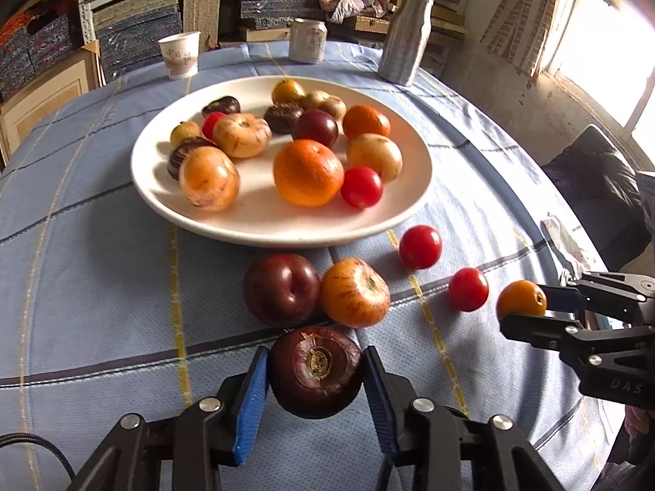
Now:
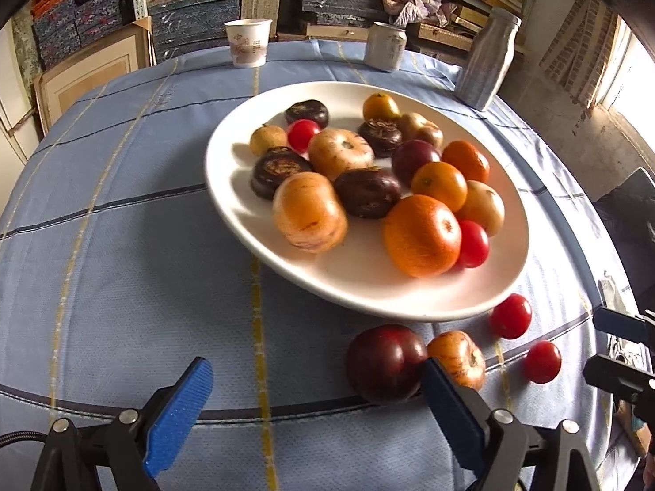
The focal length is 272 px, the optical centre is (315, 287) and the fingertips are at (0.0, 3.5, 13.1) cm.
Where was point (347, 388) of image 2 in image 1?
[255, 321]
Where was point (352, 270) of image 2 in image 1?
[250, 218]
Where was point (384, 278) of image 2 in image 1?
[279, 217]
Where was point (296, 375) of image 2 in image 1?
[209, 316]
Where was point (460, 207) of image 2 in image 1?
[350, 156]
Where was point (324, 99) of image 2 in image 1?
[238, 94]
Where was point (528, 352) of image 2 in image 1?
[449, 281]
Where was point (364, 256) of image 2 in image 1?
[262, 206]
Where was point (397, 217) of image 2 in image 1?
[278, 161]
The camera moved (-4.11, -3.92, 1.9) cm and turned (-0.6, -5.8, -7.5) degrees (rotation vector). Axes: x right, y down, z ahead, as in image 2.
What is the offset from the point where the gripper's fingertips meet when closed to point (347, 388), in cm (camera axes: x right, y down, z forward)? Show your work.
Match in image 1: (255, 321)
Lens distortion: too large to triangulate
Depth ≈ 14.0 cm
Right of the camera ≈ 1.7 cm
Down from the camera ≈ 5.5 cm
Offset = (right, down, depth) - fingertips = (1.7, 5.5, 14.0) - (0.0, 3.5, 13.1) = (1.7, 2.0, 0.9) cm
Is that point where the fingertips would close? no
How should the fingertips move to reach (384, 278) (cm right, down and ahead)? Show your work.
Match in image 1: (279, 217)
Lens distortion: small
With the camera's turn undone = (279, 217) rotated by (0.6, 5.8, 7.5) degrees = (316, 212)
Parallax in x = 316 - 384 = -68 px
Pixels from centre = 316 - 315 = 1 px
Depth = (focal length · move right - pixels from centre · move ahead) / parallax = (272 · (-4.11) - 1 · 1.9) / (-68) = (-1117.92 - 1.9) / (-68) = -1119.82 / (-68) = 16.5 cm
Right of the camera = (x - centre x) · depth / focal length = (384 - 315) · 16.5 / 272 = 4.2 cm
Down from the camera = (y - centre y) · depth / focal length = (278 - 287) · 16.5 / 272 = -0.5 cm
Offset = (right, down, depth) - fingertips = (4.2, -0.5, 16.5) - (0.0, 3.5, 13.1) = (4.2, -4.0, 3.4) cm
Is that point where the fingertips would close? no
